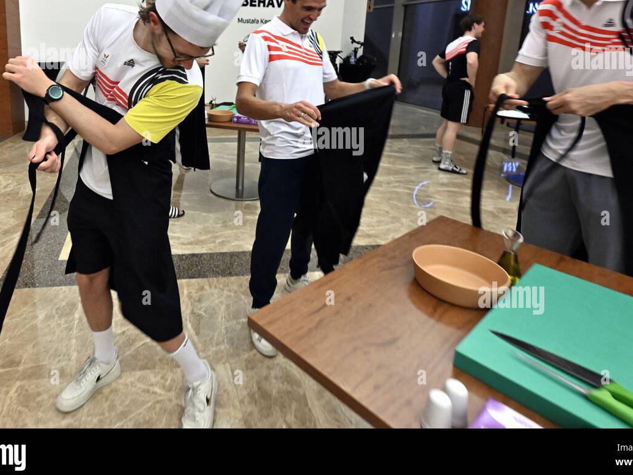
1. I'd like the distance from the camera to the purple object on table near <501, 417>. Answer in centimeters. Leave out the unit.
75.5
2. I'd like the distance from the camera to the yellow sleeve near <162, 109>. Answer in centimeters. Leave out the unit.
124.8
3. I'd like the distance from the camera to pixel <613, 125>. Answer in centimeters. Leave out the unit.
128.6
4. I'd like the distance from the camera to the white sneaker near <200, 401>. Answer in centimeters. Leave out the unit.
153.4
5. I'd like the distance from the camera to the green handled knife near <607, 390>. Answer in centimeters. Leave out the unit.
76.1
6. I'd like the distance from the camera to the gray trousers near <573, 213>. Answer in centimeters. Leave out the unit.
145.8
